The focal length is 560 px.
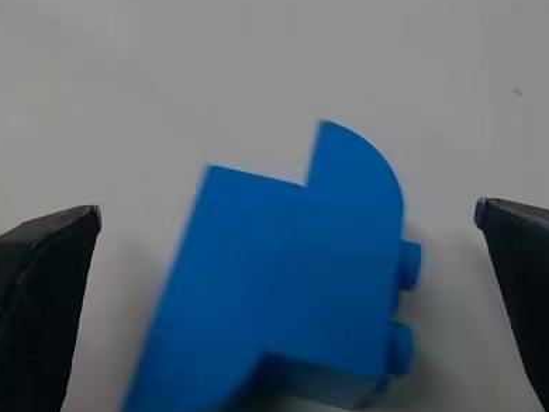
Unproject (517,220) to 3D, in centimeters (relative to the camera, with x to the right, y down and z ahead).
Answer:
(3.8, 0.2, 9.0)

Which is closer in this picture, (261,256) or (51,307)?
(51,307)

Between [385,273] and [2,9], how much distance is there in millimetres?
142

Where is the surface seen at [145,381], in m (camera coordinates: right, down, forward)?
(-0.022, 0.029, 0.093)

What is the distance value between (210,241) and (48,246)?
34 millimetres

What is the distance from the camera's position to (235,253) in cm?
10.2

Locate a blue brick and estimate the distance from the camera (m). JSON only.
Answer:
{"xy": [275, 305], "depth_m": 0.095}

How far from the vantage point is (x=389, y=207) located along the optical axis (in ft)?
0.349

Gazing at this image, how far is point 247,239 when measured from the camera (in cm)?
10.3

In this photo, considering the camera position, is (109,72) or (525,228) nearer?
(525,228)

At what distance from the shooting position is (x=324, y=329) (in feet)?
0.305

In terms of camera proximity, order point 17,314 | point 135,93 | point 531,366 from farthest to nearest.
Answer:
point 135,93 > point 531,366 > point 17,314

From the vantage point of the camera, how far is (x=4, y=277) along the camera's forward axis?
0.219ft

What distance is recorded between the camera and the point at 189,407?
9.0cm

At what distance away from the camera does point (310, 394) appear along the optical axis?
108 millimetres

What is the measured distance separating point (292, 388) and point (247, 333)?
0.022m

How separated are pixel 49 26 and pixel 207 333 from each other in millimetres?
115

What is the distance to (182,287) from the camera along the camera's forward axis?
0.327 feet
